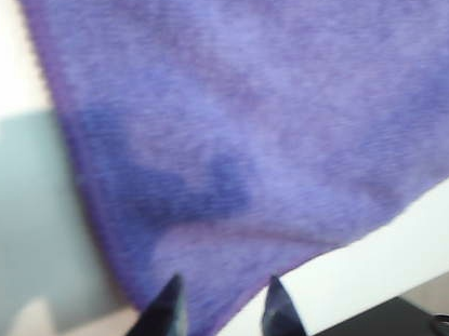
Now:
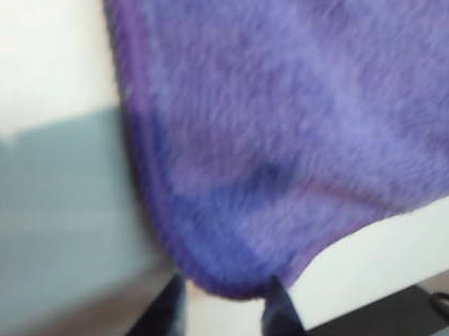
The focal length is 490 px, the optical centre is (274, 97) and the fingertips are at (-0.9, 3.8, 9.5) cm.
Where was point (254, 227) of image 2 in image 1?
[204, 270]
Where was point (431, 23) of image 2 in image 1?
[336, 90]
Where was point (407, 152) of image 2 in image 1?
[330, 196]
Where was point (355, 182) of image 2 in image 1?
[284, 226]
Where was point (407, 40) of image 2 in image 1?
[316, 106]
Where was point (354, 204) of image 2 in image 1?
[294, 243]
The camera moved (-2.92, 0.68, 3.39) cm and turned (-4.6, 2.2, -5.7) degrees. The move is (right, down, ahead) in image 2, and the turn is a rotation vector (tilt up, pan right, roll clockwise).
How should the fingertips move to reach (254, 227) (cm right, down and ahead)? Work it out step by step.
Same point in image 1: (204, 270)
Lens distortion: small
Corrected for the turn = (204, 270) rotated by (4.6, -2.2, 5.7) degrees = (172, 219)
Disparity in x = 172 - 254 = -82 px
Pixels from centre = 172 - 274 = -102 px
Depth = (focal length * move right - pixels from centre * move ahead) / disparity = (490 * (-2.92) - (-102) * 3.39) / (-82) = (-1430.8 - (-345.78)) / (-82) = -1085.02 / (-82) = 13.2 cm
Right of the camera = (x - centre x) * depth / focal length = (254 - 274) * 13.2 / 490 = -0.5 cm
Down from the camera = (y - centre y) * depth / focal length = (227 - 97) * 13.2 / 490 = 3.5 cm
Offset = (right, down, depth) - fingertips = (-0.5, 3.5, 13.2) - (-0.9, 3.8, 9.5) = (0.4, -0.3, 3.7) cm
Is that point where the fingertips would close? no
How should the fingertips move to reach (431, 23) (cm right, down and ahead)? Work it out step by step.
Same point in image 1: (336, 90)
Lens distortion: small
Corrected for the turn = (336, 90) rotated by (4.6, -2.2, 5.7) degrees = (320, 56)
Disparity in x = 320 - 431 = -111 px
Pixels from centre = 320 - 274 = 46 px
Depth = (focal length * move right - pixels from centre * move ahead) / disparity = (490 * (-2.92) - 46 * 3.39) / (-111) = (-1430.8 - 155.94) / (-111) = -1586.74 / (-111) = 14.3 cm
Right of the camera = (x - centre x) * depth / focal length = (431 - 274) * 14.3 / 490 = 4.6 cm
Down from the camera = (y - centre y) * depth / focal length = (23 - 97) * 14.3 / 490 = -2.2 cm
Offset = (right, down, depth) - fingertips = (4.6, -2.2, 14.3) - (-0.9, 3.8, 9.5) = (5.5, -6.0, 4.8) cm
Is that point where the fingertips would close? no
